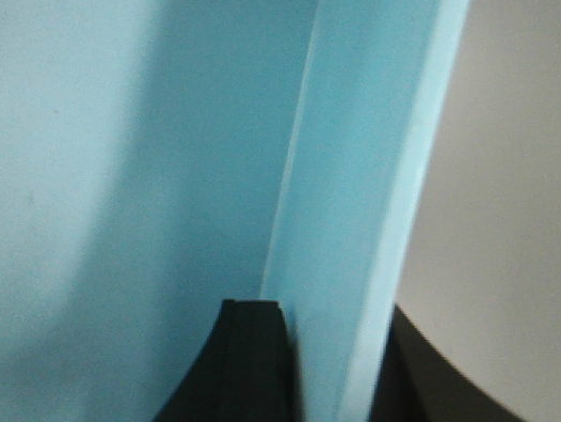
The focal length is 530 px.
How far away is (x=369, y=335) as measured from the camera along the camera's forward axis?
7.3 cm

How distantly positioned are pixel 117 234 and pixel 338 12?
97mm

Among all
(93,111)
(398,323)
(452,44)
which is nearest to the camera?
(452,44)

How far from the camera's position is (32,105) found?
0.17 m

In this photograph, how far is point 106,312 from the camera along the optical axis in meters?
0.17

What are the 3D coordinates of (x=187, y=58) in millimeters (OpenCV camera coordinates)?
(-30, -50, 172)

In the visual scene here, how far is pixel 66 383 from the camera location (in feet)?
0.57

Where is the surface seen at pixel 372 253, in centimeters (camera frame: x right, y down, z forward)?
(1.3, 0.6, 7.5)

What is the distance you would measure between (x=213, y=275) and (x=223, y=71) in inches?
2.68

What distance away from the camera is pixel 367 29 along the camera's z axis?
11.3 cm

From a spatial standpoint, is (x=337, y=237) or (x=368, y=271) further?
(x=337, y=237)

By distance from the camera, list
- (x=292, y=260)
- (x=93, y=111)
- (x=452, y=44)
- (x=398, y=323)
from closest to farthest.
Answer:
(x=452, y=44)
(x=398, y=323)
(x=292, y=260)
(x=93, y=111)

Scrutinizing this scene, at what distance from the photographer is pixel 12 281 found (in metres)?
0.17

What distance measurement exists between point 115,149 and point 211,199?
3.4 cm

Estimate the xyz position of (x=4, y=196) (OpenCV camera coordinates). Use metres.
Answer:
(-0.086, -0.005, 0.168)

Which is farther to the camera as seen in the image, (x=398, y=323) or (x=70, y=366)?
(x=70, y=366)

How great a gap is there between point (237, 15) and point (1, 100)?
79 mm

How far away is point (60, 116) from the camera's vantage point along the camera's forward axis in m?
0.17

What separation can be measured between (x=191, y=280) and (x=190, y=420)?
0.10m

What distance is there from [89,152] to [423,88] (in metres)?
0.12

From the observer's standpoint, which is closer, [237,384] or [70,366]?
[237,384]

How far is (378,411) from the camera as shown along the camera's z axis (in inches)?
3.02

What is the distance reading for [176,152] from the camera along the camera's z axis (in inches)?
6.82
